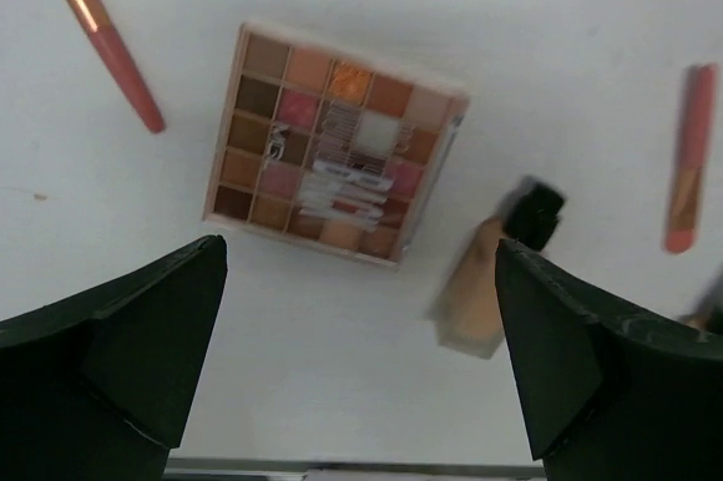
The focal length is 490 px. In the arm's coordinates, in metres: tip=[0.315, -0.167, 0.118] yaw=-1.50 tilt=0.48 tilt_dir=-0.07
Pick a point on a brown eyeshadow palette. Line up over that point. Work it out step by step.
Brown eyeshadow palette: at (337, 141)
Going straight down, the gripper lands at: (353, 150)
Offset right in the image ≈ -0.007 m
Offset up in the image ≈ 0.004 m
Image right, in the arm's axes = (cos(yaw), sin(yaw)) = (cos(-1.50), sin(-1.50)) = (0.071, -0.997)
Image up, in the arm's axes = (-sin(yaw), cos(yaw)) = (0.997, 0.071)
Move = offset right × image right + offset up × image up = -0.007 × (0.071, -0.997) + 0.004 × (0.997, 0.071) = (0.003, 0.007) m
Target = tip + move = (0.315, -0.167) + (0.003, 0.007) = (0.318, -0.160) m
Length of the move = √(0.003² + 0.007²) = 0.008 m
Already lined up (within 0.02 m)? 0.008 < 0.02, so yes
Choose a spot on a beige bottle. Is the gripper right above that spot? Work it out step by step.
Beige bottle: at (466, 315)
Going straight down, the gripper lands at: (353, 150)
Offset right in the image ≈ 0.057 m
Offset up in the image ≈ -0.085 m
Image right, in the arm's axes = (cos(yaw), sin(yaw)) = (cos(-1.50), sin(-1.50)) = (0.071, -0.997)
Image up, in the arm's axes = (-sin(yaw), cos(yaw)) = (0.997, 0.071)
Move = offset right × image right + offset up × image up = 0.057 × (0.071, -0.997) + (-0.085) × (0.997, 0.071) = (-0.081, -0.063) m
Target = tip + move = (0.315, -0.167) + (-0.081, -0.063) = (0.234, -0.230) m
Length of the move = √((-0.081)² + (-0.063)²) = 0.103 m
Lined up (within 0.02 m)? 0.103 ≥ 0.02, so no
